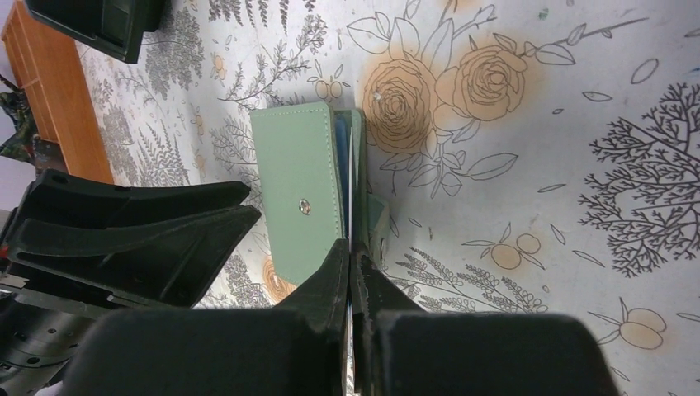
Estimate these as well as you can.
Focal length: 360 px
Quick one: depth of the surface at (239, 95)? ~23.9 centimeters
How much extra distance from the camera does the surface at (47, 344) have compared with the surface at (458, 189)? ~6.3 centimeters
What is the Euclidean distance between the surface at (47, 344) and the surface at (180, 30)? ~23.0 centimeters
